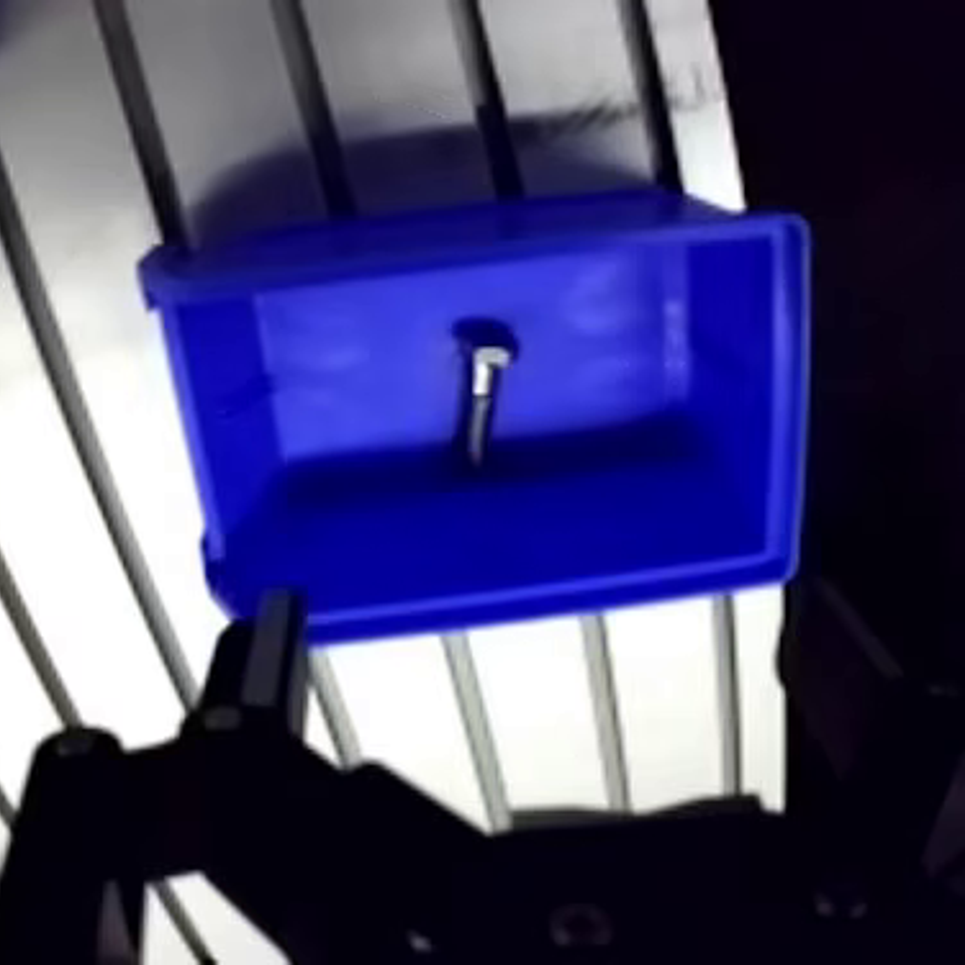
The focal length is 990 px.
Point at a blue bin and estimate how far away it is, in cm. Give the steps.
Pixel: (630, 501)
Edge pixels: (191, 449), (805, 377)
Apparent size = sqrt((805 - 191)^2 + (449 - 377)^2) = 618 px
True size: about 17.0 cm
Distance from the camera = focal length * true size / apparent size = 990 * 17.0 / 618 = 27.2 cm
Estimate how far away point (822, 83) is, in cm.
111.7
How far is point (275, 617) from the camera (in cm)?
15.2
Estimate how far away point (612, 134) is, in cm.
27.8
